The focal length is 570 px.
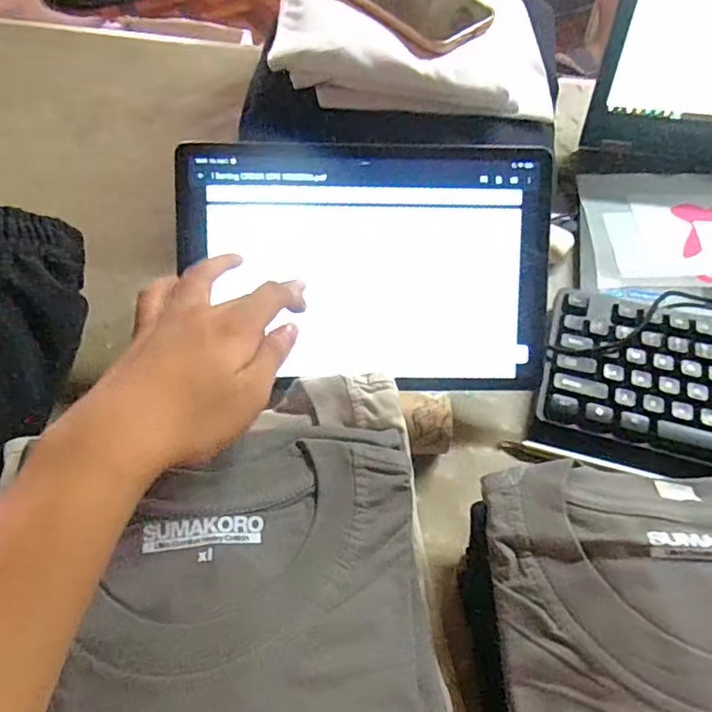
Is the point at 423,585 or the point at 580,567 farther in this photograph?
the point at 423,585

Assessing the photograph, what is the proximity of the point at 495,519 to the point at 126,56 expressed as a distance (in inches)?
29.63

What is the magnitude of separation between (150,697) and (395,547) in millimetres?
138

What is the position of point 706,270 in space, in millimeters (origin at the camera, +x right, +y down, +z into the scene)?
(304, -74, 497)

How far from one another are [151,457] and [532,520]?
191 mm

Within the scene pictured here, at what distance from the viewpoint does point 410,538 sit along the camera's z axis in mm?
325

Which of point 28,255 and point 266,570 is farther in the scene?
point 28,255

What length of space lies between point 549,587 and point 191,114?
0.61 m

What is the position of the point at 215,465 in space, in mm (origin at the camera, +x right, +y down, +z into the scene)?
(-81, 63, 331)

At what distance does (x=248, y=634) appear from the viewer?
274 mm

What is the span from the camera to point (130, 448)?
257 mm

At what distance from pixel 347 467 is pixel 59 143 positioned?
20.32 inches

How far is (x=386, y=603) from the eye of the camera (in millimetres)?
298

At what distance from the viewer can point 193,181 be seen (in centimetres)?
38.4

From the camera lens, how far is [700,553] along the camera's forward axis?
27.4 centimetres

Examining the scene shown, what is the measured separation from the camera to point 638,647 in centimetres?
25.5

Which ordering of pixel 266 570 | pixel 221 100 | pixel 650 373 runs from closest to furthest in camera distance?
pixel 266 570, pixel 650 373, pixel 221 100

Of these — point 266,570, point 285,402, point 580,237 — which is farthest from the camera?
point 580,237

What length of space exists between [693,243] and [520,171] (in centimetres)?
22.9

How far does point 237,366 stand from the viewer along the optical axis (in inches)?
11.68

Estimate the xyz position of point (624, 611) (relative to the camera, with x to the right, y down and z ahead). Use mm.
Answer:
(124, 118, 265)

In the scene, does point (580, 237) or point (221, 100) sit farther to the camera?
point (221, 100)

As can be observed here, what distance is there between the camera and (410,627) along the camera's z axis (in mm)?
295
